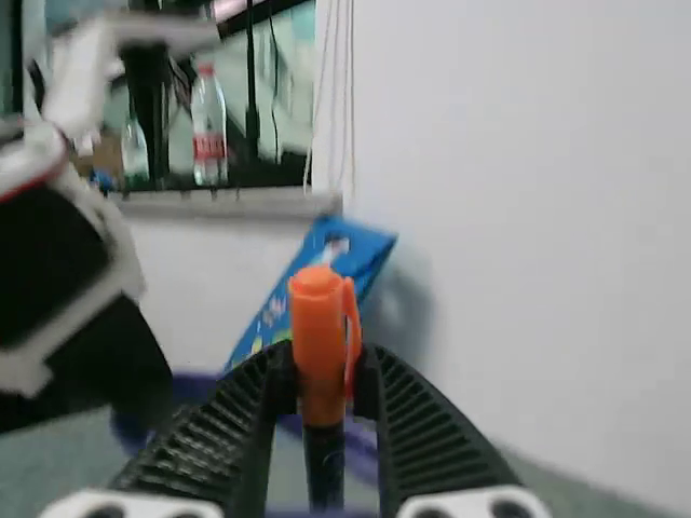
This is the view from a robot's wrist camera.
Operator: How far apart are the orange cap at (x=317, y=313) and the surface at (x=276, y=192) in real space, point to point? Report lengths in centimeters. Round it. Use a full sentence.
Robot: distance from the orange cap at (x=317, y=313) to the surface at (x=276, y=192) is roughly 69cm
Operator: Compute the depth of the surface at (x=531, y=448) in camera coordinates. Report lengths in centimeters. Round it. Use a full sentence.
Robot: The surface at (x=531, y=448) has a depth from the camera of 48cm.
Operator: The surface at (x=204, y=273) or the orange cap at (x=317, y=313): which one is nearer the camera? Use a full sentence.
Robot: When the surface at (x=204, y=273) and the orange cap at (x=317, y=313) are compared by distance to the camera, the closer is the orange cap at (x=317, y=313).
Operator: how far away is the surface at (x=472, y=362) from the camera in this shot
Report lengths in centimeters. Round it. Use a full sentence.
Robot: The range from the camera to the surface at (x=472, y=362) is 52cm.
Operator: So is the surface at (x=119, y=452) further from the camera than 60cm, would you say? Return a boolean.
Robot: False
